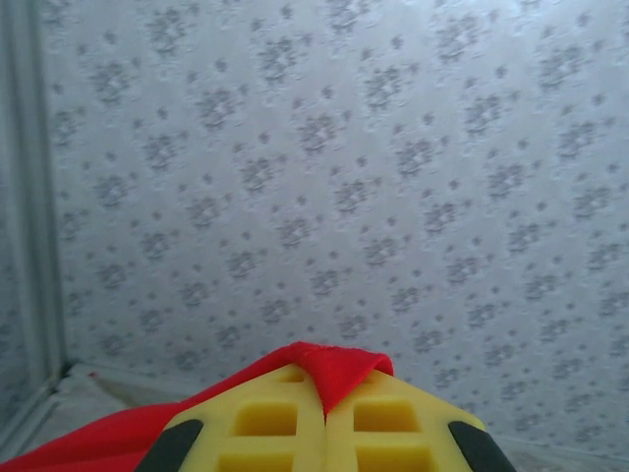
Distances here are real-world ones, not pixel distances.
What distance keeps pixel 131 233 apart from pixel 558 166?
536mm

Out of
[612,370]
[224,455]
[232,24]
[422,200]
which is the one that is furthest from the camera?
[612,370]

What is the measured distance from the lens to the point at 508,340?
0.572 meters

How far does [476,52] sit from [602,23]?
125 millimetres

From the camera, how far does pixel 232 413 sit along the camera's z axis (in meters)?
0.066

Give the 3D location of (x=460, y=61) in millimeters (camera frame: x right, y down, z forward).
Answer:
(148, -183, 401)

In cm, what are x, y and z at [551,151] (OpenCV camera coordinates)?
(26.9, -9.8, 44.3)

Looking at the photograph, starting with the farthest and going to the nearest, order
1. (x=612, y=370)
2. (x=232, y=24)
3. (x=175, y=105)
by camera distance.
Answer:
(x=612, y=370)
(x=175, y=105)
(x=232, y=24)

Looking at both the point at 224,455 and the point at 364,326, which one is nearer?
the point at 224,455

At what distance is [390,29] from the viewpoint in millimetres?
389

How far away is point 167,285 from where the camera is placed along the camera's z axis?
536mm

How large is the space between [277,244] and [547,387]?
1.629 ft

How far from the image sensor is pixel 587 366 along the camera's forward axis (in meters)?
0.593

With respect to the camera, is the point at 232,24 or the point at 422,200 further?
the point at 422,200

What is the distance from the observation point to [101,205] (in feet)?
1.582

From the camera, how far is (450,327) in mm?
563

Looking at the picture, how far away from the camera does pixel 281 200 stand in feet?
1.560

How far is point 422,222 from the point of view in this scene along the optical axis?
19.14 inches

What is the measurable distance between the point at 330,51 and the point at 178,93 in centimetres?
17.2

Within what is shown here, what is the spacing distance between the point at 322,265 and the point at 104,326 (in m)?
0.345

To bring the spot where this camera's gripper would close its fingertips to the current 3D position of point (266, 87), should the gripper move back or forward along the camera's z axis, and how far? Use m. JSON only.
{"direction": "forward", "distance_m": 0.323}

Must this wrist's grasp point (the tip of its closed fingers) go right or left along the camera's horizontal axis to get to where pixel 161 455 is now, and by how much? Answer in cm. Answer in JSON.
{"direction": "left", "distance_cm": 2.4}

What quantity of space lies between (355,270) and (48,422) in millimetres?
451

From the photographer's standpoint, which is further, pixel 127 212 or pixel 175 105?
pixel 127 212

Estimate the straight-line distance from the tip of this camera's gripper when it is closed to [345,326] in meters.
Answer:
0.483

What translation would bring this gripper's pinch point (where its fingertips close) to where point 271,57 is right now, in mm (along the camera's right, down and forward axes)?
(-51, -223, 309)

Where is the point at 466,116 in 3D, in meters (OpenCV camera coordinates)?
(0.164, -0.133, 0.427)
